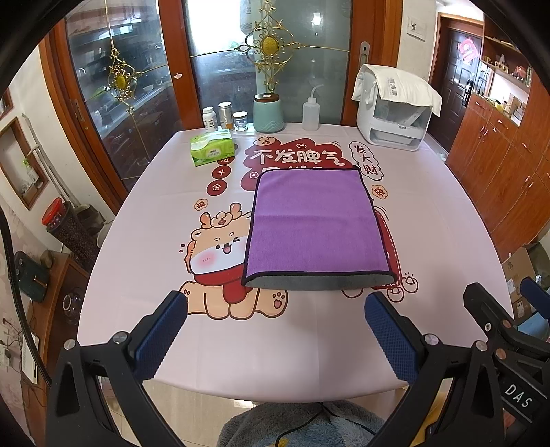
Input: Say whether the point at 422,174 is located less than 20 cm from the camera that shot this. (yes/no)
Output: no
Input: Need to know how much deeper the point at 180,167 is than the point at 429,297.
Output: 27.9 cm
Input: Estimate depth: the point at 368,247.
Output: 41.0 cm
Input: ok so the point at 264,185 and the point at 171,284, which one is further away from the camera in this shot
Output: the point at 264,185
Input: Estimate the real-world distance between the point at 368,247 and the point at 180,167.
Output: 58.7 cm
